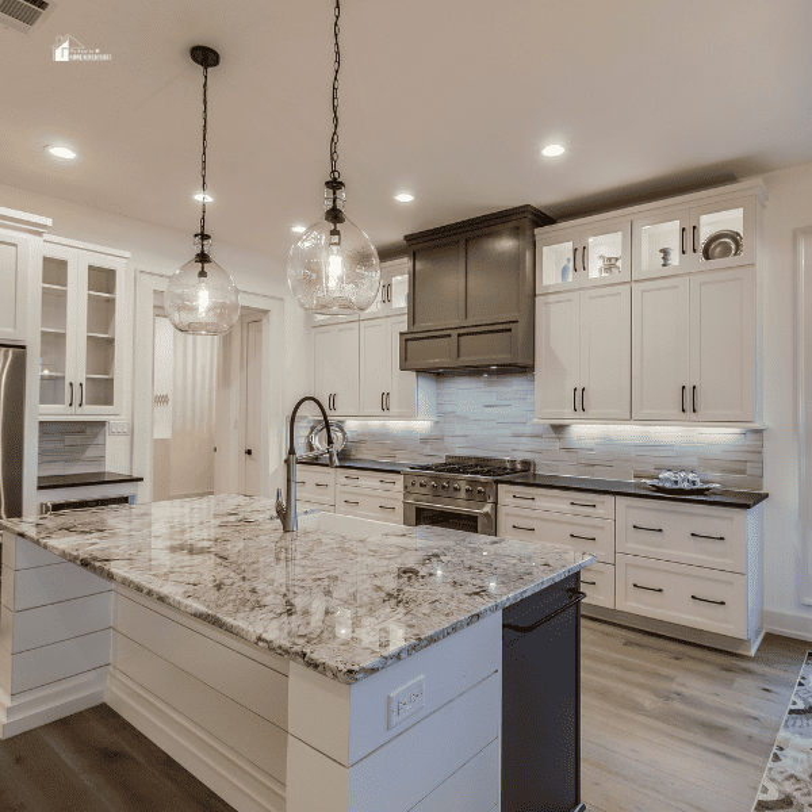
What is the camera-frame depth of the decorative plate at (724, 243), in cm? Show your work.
Edge pixels: (701, 248), (742, 242)
Physical span across the view ≈ 26.1 cm
Apparent span = √((742 - 701)² + (248 - 242)²) = 41 px
Focal length ≈ 540 px
Distance from the camera = focal length × physical span / apparent span = 540 × 26.1 / 41 = 343.8 cm
